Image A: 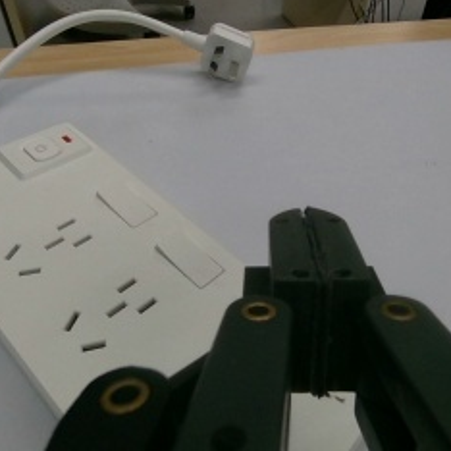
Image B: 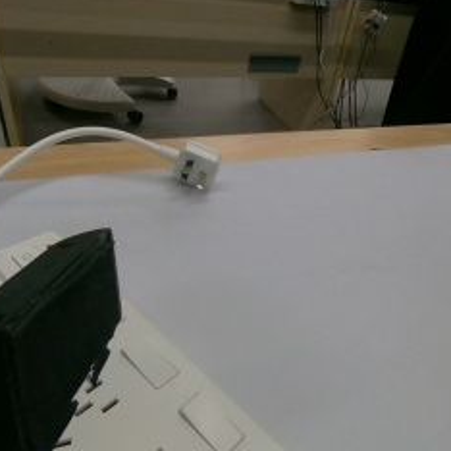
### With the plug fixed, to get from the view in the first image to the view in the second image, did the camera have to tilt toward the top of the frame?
yes

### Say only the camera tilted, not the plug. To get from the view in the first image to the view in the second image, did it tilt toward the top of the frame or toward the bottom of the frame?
toward the top of the frame

